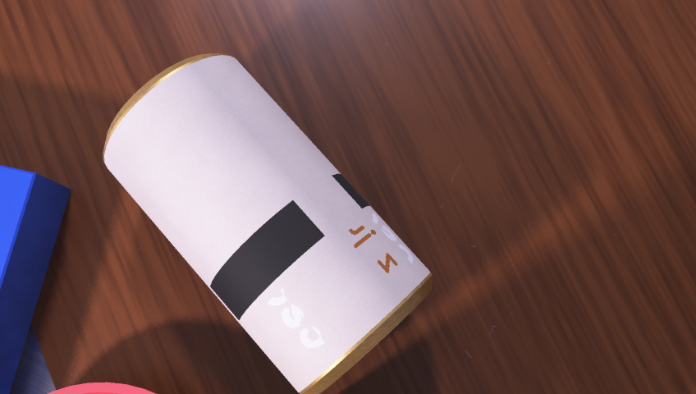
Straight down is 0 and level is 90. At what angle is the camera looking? ~10 deg
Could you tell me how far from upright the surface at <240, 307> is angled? ~33 deg
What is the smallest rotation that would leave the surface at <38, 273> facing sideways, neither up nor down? ~0 deg
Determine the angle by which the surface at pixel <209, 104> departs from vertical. ~68 deg
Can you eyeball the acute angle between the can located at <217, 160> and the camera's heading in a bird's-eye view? ~42 deg
